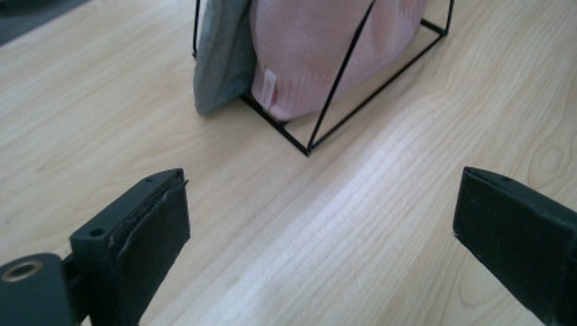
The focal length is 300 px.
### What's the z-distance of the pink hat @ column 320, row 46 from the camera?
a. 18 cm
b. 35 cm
a. 18 cm

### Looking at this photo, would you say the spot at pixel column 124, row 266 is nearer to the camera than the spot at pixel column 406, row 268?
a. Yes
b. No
a. Yes

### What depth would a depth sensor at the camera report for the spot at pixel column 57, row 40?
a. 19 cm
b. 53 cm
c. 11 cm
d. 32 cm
d. 32 cm

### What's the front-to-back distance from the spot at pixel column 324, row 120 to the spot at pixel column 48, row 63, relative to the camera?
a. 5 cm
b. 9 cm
a. 5 cm

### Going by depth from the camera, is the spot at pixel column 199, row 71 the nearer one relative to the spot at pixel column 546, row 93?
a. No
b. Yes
b. Yes

